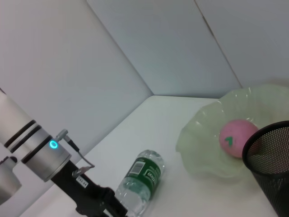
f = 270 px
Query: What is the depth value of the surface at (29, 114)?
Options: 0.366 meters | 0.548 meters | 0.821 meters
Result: 0.821 meters
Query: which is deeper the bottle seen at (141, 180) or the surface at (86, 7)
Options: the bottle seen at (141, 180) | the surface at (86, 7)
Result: the surface at (86, 7)
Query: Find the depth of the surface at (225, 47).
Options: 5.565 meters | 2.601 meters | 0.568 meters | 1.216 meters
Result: 0.568 meters
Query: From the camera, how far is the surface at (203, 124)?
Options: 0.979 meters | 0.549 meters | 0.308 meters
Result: 0.549 meters
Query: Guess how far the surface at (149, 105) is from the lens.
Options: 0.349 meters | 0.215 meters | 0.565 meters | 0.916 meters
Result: 0.916 meters
